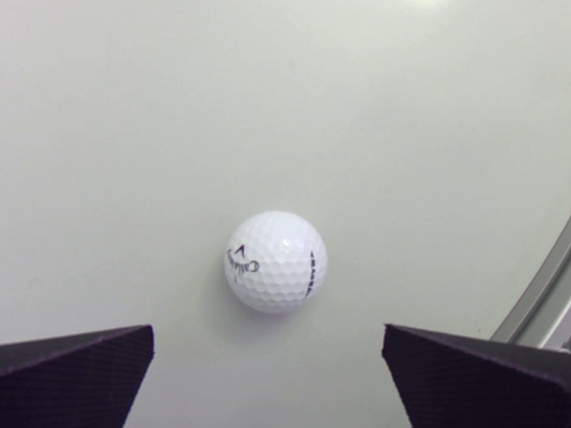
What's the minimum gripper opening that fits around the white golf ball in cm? roughly 4.2cm
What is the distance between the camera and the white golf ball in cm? roughly 14.3cm
